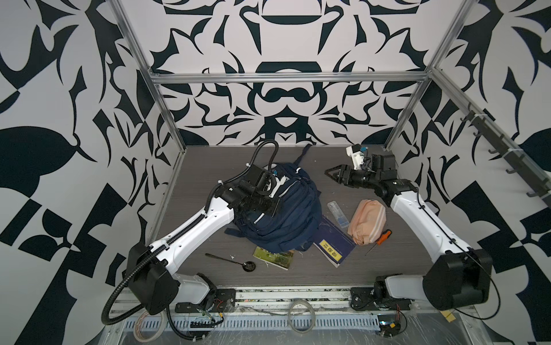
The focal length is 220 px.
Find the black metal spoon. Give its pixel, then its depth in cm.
(250, 266), 80.7 cm
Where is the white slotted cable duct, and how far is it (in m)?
(335, 322), 0.717 m
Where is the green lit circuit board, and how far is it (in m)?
(390, 325), 0.715 m
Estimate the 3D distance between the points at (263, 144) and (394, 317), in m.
0.72
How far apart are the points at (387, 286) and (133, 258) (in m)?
0.67
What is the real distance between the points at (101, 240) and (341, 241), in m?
0.85
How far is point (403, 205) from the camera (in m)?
0.54
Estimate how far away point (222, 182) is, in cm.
58.7
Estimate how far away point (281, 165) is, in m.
1.07
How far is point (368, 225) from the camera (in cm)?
90.7
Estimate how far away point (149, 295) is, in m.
0.40
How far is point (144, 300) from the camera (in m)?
0.42
